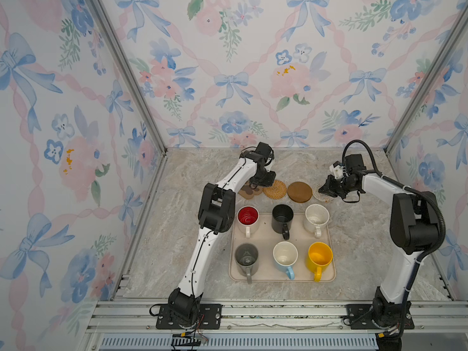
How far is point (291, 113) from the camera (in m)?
1.108
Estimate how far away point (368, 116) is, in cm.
111.9
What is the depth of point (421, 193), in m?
0.564
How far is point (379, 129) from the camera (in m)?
1.172
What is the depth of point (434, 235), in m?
0.535
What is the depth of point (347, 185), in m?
0.852
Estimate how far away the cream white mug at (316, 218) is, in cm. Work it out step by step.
Edges: (308, 230), (323, 205)
Physical span ≈ 11.6 cm
Span in pixels = √((323 - 308)² + (230 - 205)²) = 29 px
Focal length ≈ 240 px
Depth = focal length × physical span / span in pixels = 240 × 11.6 / 29 = 96.0 cm
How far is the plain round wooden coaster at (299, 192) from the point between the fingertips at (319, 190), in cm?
9.8
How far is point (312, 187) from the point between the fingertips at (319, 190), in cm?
8.0
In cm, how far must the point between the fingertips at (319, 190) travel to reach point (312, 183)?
9.9
